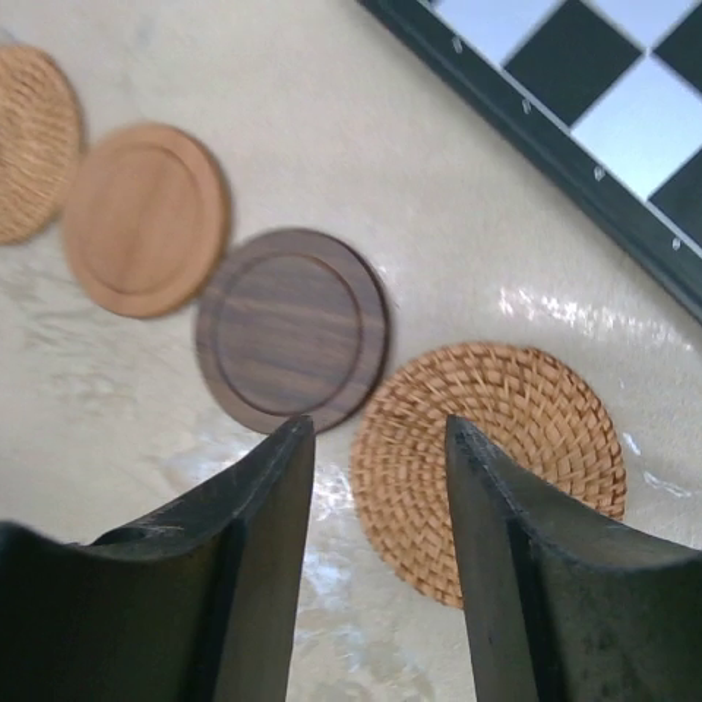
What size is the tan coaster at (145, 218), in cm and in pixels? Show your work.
Real size: about 8.8 cm
Opposite edges: (106, 307), (185, 134)
Size in the image = sqrt((185 - 106)^2 + (307 - 134)^2) = 190 px
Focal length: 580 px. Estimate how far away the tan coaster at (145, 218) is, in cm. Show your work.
Depth = focal length * real size / size in the image = 580 * 8.8 / 190 = 26.9 cm
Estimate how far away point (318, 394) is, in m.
0.241
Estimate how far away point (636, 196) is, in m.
0.194
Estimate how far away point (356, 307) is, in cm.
23.7
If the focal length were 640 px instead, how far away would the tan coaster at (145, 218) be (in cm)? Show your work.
Depth = focal length * real size / size in the image = 640 * 8.8 / 190 = 29.6 cm
